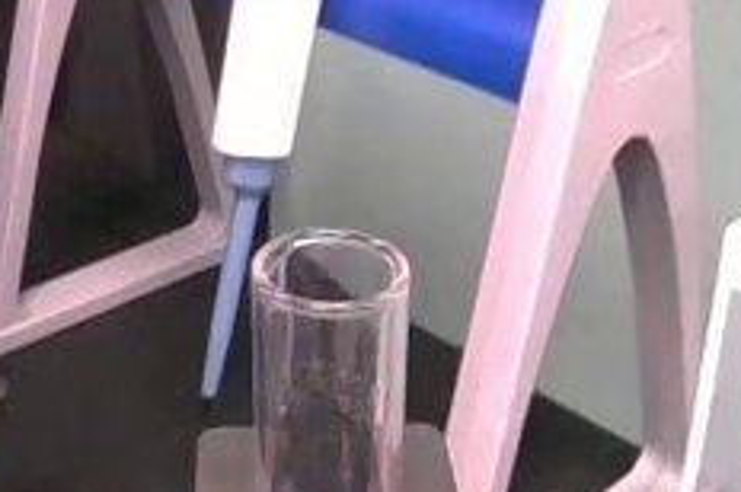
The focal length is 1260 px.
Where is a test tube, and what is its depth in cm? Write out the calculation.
Position in the image: (330, 289)
Opposite edges: (266, 476), (394, 476)
Size in the image = 394 − 266 = 128 px
Real size ≈ 1.5 cm
Distance from the camera = focal length × real size ÷ size in the image = 1260 × 1.5 ÷ 128 = 14.8 cm
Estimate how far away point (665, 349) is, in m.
0.463
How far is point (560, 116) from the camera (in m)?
0.363
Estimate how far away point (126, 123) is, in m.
1.069
